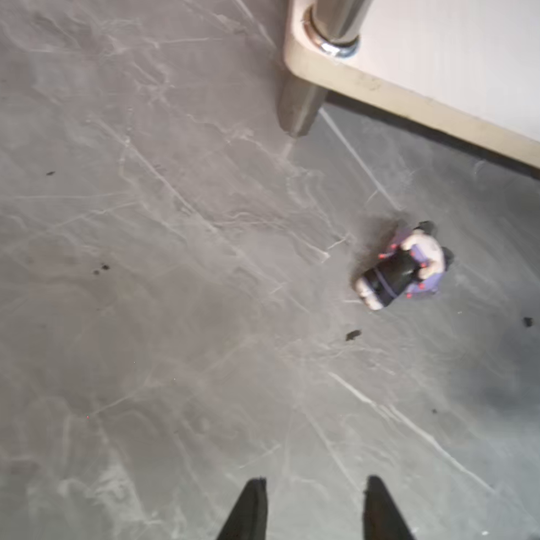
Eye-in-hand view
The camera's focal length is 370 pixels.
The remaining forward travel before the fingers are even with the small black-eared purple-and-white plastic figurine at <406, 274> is 13.1 centimeters.
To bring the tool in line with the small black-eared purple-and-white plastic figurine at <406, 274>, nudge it right.
